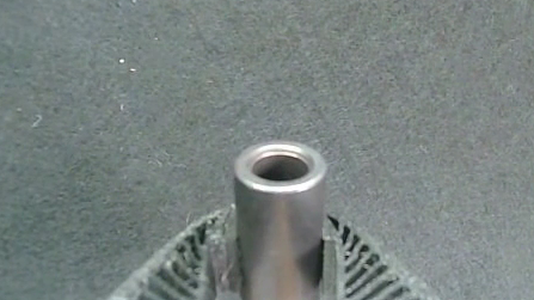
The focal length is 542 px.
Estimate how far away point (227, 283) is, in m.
0.118
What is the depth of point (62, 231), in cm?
15.1
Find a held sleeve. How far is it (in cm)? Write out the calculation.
Pixel: (278, 199)
Edge pixels: (237, 231), (322, 231)
Apparent size = 322 − 237 = 85 px
Physical size ≈ 1.8 cm
Depth = focal length × physical size / apparent size = 542 × 1.8 / 85 = 11.5 cm
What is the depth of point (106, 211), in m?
0.156
